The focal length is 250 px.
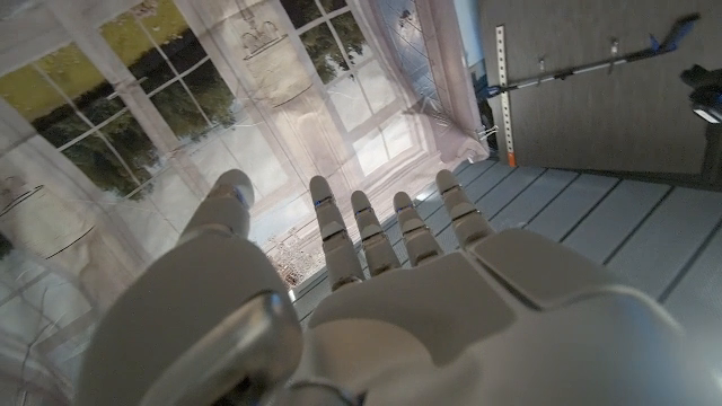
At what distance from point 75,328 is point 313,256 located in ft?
1.89

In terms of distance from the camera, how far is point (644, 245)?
117.0cm

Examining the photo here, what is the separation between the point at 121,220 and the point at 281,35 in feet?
1.70

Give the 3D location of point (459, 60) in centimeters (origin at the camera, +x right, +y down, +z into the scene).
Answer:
(33.5, -44.3, 81.0)

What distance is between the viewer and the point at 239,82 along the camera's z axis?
0.55 m

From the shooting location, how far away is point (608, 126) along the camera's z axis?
1.38m

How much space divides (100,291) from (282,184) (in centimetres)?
46.9

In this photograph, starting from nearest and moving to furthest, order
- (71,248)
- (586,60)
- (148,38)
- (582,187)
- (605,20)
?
(148,38) < (71,248) < (605,20) < (586,60) < (582,187)

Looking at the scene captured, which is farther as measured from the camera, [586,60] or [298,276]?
[586,60]

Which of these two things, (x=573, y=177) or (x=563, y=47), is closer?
(x=563, y=47)

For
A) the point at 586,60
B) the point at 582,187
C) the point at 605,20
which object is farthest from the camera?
the point at 582,187

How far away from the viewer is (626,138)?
1348mm

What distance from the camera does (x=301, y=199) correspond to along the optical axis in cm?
67.9

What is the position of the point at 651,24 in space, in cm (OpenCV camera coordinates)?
(125.8, -72.6, 107.0)

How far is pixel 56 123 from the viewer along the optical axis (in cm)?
48.7

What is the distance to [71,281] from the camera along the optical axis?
1.868 ft

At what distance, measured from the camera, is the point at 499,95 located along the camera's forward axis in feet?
5.56

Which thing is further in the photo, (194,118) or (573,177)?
(573,177)

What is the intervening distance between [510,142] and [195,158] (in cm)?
200.7

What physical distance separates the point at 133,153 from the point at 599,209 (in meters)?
2.04

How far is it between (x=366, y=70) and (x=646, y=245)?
4.927 feet

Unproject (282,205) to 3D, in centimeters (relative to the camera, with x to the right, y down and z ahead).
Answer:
(-19.4, -0.9, 66.2)

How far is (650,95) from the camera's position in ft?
3.91
